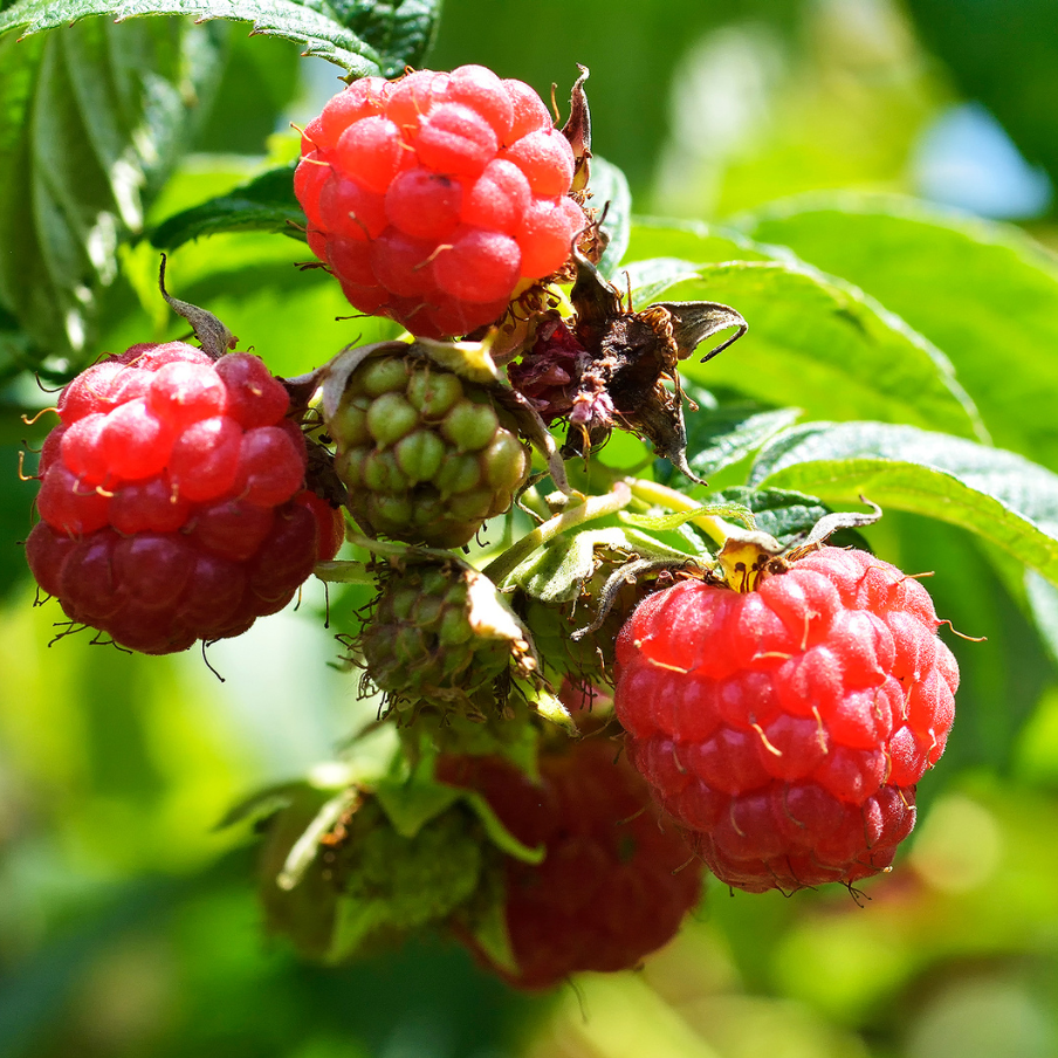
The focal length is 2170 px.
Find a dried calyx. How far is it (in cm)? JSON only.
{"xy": [619, 364], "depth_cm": 12.0}
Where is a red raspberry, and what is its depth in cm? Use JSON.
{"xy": [788, 716], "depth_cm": 11.6}
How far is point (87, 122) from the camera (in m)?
0.151
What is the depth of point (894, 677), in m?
0.120
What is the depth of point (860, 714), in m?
0.116
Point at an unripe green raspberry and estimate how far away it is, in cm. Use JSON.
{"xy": [423, 452], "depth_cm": 11.2}
